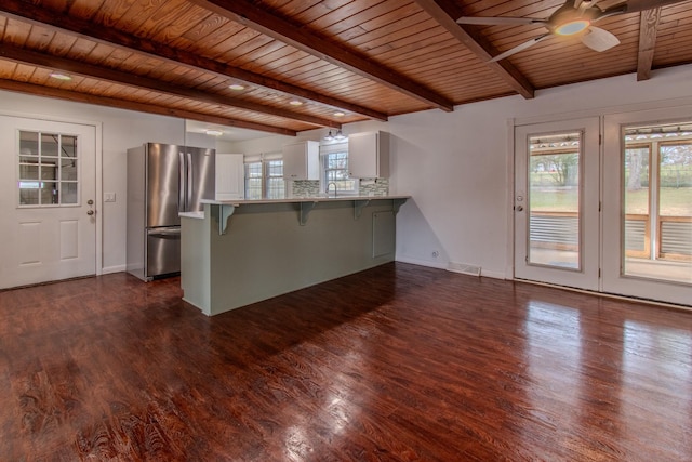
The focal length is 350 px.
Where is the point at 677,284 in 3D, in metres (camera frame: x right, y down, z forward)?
(3.42, 0.55, 3.65)

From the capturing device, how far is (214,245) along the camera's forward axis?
10.9ft

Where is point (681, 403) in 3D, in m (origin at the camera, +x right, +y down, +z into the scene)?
(1.88, 0.96, 1.99)

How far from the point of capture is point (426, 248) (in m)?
5.61

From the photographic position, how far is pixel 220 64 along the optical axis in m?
3.52

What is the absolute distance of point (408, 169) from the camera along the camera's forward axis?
573cm

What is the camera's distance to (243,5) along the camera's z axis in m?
2.38

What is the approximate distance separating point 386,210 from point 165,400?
4253 millimetres

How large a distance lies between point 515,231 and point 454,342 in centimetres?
250

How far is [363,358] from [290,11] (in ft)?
8.30

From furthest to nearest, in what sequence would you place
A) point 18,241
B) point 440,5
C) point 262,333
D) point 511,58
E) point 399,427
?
point 18,241 > point 511,58 > point 262,333 > point 440,5 > point 399,427

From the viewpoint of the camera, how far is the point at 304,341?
2.80 m

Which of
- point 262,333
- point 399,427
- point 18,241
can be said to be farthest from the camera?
point 18,241

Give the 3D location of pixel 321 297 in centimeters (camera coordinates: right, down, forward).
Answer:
(-27, 74, 397)

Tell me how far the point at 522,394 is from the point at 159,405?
6.77ft

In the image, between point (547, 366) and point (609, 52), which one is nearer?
point (547, 366)

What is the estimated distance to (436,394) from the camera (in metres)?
2.07

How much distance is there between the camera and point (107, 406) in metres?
1.94

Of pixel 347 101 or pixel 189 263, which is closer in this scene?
pixel 189 263

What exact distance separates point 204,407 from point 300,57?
3032mm

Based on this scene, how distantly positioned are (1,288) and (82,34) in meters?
3.36

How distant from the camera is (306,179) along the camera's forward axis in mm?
6746

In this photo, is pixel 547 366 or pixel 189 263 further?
pixel 189 263
